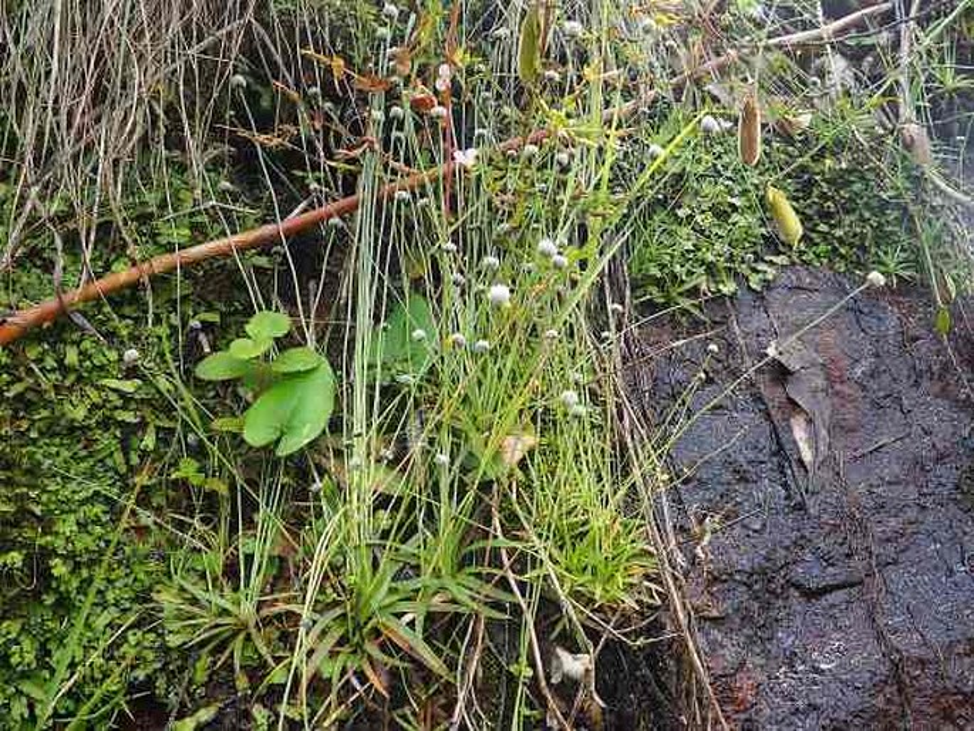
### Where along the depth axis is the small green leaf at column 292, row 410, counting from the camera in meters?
0.728

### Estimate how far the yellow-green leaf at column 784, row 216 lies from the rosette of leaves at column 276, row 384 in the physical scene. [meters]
0.299

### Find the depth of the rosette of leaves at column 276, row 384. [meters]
0.739

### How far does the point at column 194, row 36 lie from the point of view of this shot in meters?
0.804

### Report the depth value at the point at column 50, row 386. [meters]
0.715

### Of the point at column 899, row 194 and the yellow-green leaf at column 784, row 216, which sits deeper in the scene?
point at column 899, row 194

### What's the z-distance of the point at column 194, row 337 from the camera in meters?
0.774

